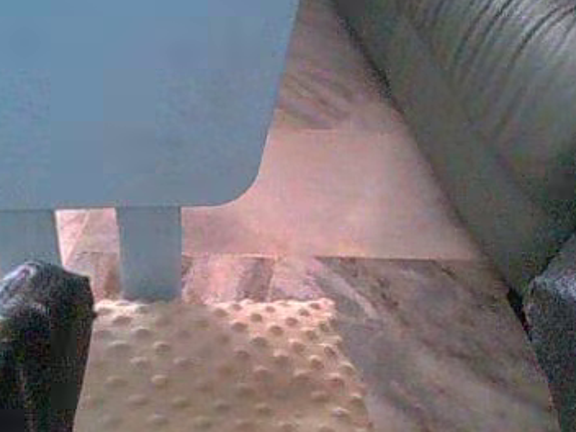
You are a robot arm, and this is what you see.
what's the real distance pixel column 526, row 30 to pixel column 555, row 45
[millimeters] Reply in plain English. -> The direct distance between pixel column 526, row 30 and pixel column 555, row 45 works out to 54 mm.
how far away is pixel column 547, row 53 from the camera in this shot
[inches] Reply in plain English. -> Measured from the camera, pixel column 547, row 53 is 31.5 in away.
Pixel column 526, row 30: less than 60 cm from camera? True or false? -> false
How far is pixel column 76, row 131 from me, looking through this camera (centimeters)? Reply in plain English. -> The depth of pixel column 76, row 131 is 42.8 cm.
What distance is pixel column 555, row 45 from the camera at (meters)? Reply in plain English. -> Seen from the camera, pixel column 555, row 45 lies at a depth of 0.792 m.
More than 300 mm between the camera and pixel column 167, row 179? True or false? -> true
